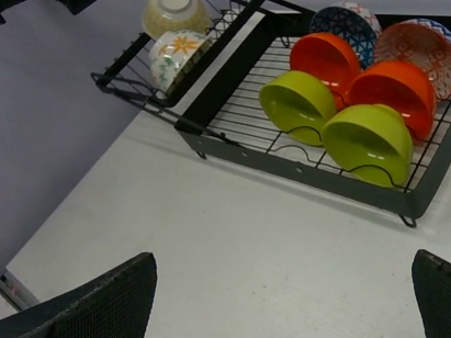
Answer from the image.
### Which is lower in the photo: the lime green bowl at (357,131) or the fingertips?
The fingertips.

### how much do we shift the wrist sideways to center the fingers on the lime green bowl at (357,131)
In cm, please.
7.9 cm to the right.

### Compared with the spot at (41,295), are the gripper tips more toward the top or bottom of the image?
Top.

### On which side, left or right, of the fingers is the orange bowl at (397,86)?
Right.

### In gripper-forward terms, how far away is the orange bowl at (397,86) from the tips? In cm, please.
About 32.7 cm.

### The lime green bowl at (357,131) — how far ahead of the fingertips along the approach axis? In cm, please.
About 29.3 cm.

